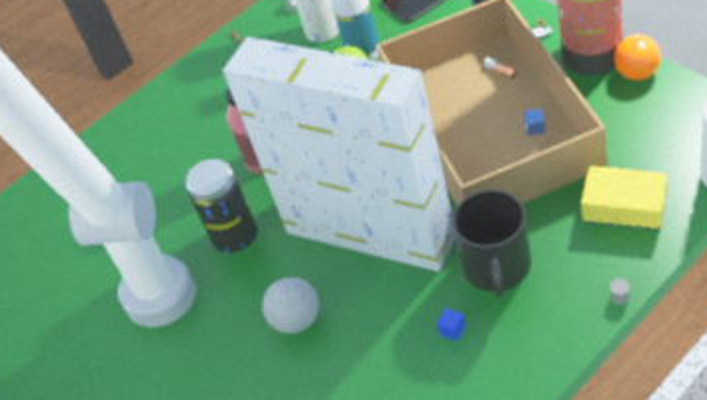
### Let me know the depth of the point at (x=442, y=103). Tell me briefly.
Estimated at 161 centimeters.

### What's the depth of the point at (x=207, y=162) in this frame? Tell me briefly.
The depth is 145 centimeters.

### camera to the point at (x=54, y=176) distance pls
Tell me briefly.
Maybe 122 centimeters.

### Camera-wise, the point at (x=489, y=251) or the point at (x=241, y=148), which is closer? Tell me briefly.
The point at (x=489, y=251) is closer.

